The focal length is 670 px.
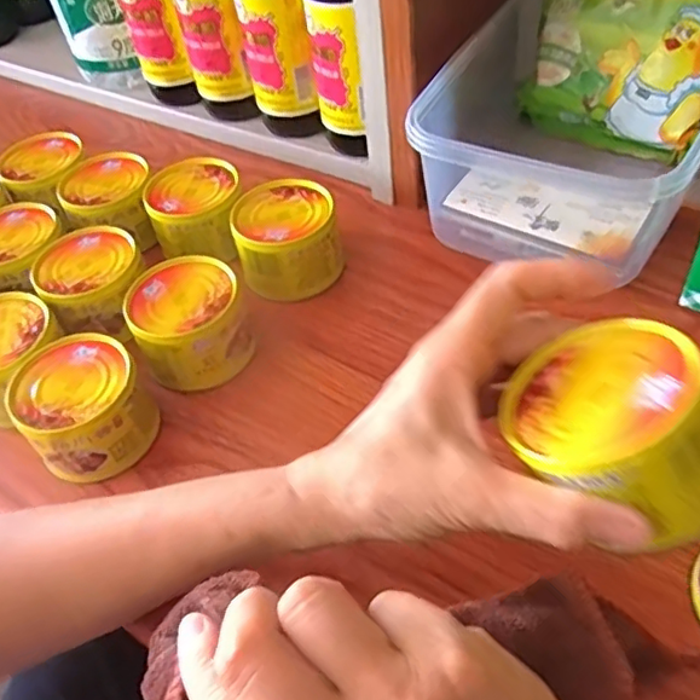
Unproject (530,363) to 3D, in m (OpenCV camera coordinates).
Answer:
(0.074, 0.005, 0.280)

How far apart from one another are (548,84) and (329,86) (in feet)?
0.53

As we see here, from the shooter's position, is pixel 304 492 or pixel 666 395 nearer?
pixel 666 395

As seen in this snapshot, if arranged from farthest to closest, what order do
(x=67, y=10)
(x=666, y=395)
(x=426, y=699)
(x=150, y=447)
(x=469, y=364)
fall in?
1. (x=67, y=10)
2. (x=150, y=447)
3. (x=469, y=364)
4. (x=666, y=395)
5. (x=426, y=699)

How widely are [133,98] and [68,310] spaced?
326 millimetres

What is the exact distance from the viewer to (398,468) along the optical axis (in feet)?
0.82

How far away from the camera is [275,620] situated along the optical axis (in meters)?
0.20

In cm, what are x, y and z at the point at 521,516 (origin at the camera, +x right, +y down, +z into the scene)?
(5.9, 5.7, 23.4)

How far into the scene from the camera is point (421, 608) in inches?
8.11

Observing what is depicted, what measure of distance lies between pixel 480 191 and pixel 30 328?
12.17 inches

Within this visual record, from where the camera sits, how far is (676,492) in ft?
0.76

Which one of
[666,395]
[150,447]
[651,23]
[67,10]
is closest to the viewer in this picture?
[666,395]

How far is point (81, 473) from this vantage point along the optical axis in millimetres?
375

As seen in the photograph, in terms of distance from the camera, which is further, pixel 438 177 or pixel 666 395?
pixel 438 177

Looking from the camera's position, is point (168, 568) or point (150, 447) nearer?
point (168, 568)

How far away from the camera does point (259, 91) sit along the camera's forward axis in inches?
21.61

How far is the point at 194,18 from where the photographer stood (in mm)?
536

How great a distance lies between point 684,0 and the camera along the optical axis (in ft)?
1.45

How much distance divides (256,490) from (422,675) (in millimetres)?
107

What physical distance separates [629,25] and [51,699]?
0.70m

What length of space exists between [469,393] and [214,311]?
0.627 ft

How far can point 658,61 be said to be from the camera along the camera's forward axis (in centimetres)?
45.8

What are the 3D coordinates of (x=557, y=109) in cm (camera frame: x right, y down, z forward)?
(15.7, -18.3, 52.0)
